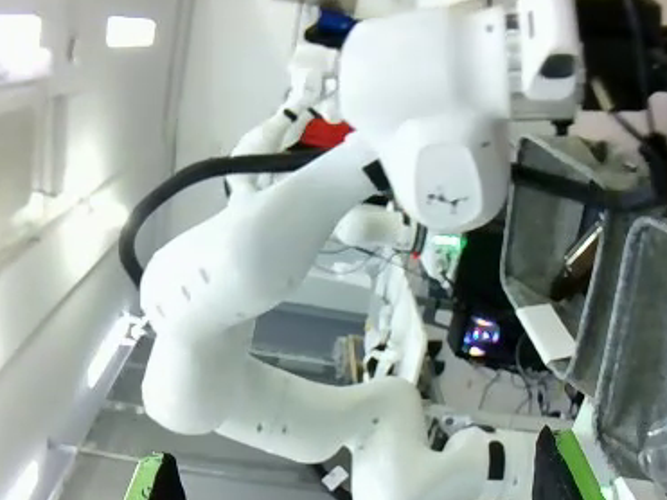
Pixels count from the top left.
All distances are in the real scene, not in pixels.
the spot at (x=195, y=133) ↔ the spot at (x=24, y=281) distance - 2.86 m
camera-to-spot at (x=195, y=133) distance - 5.72 m
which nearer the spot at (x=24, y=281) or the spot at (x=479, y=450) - the spot at (x=479, y=450)
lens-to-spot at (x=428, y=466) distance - 0.85 m
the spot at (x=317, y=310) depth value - 5.72 m
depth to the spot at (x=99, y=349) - 4.50 m
